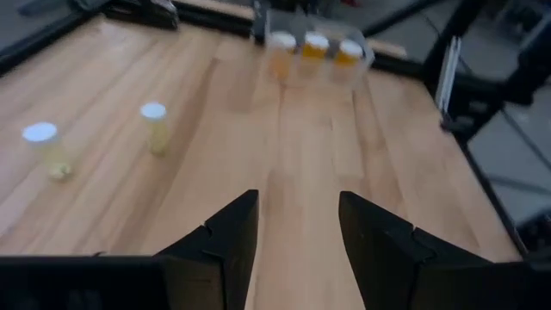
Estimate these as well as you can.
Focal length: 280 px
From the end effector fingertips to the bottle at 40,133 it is 27.3cm.
